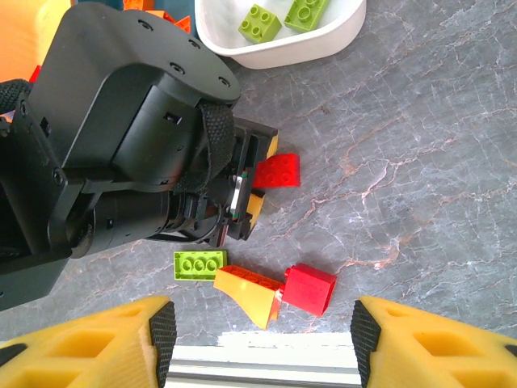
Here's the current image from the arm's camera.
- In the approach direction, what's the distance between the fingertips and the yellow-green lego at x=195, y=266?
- 20.8 centimetres
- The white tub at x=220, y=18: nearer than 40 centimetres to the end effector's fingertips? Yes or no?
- Yes
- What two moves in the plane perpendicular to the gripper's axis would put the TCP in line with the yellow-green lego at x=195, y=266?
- 7.4 centimetres to the left, 15.4 centimetres down
